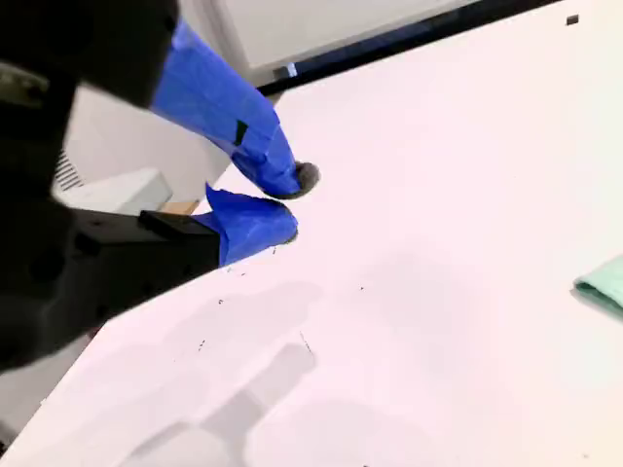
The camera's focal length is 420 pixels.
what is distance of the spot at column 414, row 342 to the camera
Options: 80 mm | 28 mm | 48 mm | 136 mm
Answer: 136 mm
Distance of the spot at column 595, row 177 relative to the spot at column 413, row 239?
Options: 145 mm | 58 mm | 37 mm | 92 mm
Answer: 92 mm
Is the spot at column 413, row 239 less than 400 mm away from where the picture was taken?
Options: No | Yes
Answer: Yes
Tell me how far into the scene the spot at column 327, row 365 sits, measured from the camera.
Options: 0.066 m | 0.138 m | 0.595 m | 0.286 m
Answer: 0.138 m
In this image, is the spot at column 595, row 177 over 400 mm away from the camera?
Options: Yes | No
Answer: No
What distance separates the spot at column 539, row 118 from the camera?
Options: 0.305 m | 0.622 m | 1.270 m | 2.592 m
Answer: 0.305 m
